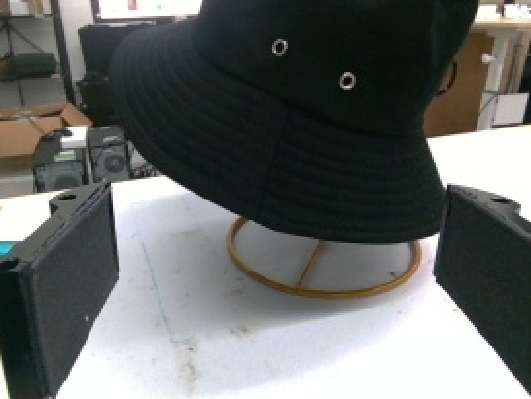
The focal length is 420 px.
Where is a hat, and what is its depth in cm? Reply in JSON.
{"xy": [273, 92], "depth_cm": 22.7}
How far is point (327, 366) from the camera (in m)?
0.237
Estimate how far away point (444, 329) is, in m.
0.259
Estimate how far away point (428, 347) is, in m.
0.247
